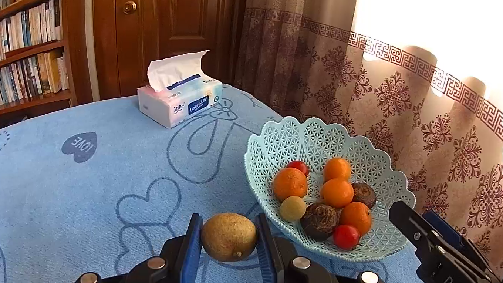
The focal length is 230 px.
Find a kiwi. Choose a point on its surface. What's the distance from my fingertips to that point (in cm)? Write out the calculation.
Where the fingertips would meet: pixel (228, 220), depth ~ 13.1 cm
Kiwi: pixel (229, 237), depth ~ 10.5 cm
Forward = object depth - fingertip depth = 10.5 - 13.1 = -2.6 cm
Right of the fingertips ~ 0.1 cm
Down from the fingertips ~ 0.1 cm
Total distance = sqrt(forward**2 + right**2 + down**2) = sqrt((-2.6)**2 + 0.1**2 + 0.1**2) = 2.6 cm
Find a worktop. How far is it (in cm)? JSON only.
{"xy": [83, 214], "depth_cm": 20.4}
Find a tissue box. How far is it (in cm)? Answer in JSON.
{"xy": [181, 103], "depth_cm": 33.8}
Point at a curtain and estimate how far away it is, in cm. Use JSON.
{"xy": [398, 94], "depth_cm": 51.3}
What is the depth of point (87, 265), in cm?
16.4
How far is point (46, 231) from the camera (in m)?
0.18
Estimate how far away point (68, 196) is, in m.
0.22
